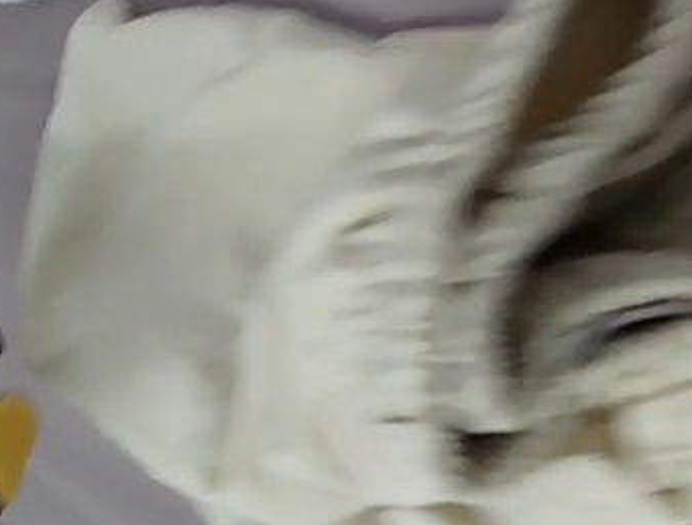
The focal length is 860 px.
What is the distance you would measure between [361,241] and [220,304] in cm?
17.4

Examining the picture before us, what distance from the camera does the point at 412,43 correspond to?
1.028 ft

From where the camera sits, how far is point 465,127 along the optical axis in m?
0.155

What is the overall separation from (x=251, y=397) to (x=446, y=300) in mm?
118

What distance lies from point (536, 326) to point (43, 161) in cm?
32.5

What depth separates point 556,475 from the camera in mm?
204

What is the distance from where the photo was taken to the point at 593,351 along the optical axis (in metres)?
0.158

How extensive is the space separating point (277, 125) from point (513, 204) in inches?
8.51

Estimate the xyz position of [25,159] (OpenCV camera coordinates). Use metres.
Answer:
(-0.199, -0.058, 0.500)

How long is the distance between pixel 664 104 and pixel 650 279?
0.034 m

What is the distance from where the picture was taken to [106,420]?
13.01 inches

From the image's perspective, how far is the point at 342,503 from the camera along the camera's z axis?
247 mm

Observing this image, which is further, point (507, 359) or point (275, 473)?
point (275, 473)

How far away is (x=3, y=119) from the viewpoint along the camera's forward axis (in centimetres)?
52.1

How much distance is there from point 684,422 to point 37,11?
0.459m

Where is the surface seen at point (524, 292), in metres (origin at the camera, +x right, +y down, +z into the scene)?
(0.033, 0.006, 0.157)

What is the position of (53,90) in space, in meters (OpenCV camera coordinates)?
(-0.175, -0.097, 0.479)

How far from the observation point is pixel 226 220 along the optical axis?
371 mm

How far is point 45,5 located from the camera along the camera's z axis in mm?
487
